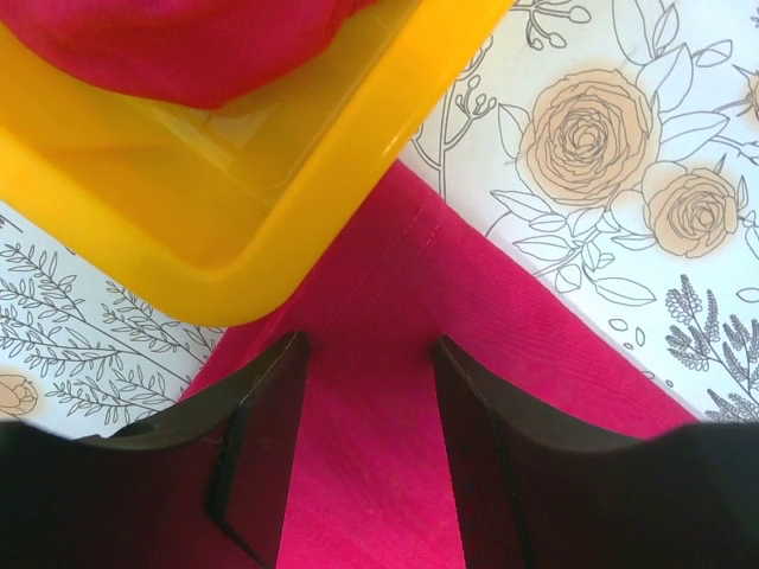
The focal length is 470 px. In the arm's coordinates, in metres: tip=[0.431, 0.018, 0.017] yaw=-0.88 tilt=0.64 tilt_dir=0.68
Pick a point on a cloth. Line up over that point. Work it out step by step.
Cloth: pixel (407, 277)
Spot straight below the gripper: (365, 344)
Error right in the picture ≈ 0.013 m
Error up in the picture ≈ 0.022 m
Picture right, in the arm's axes = (cos(yaw), sin(yaw)) = (cos(-0.88), sin(-0.88)) = (0.637, -0.771)
Picture up, in the arm's axes = (-sin(yaw), cos(yaw)) = (0.771, 0.637)
Move = error right * picture right + error up * picture up = 0.013 * (0.637, -0.771) + 0.022 * (0.771, 0.637) = (0.025, 0.004) m
Goal = tip + move = (0.431, 0.018) + (0.025, 0.004) = (0.456, 0.022) m
Length of the move = sqrt(0.025^2 + 0.004^2) = 0.025 m
Lined up before moving (within 0.02 m)? 0.025 >= 0.02, so no
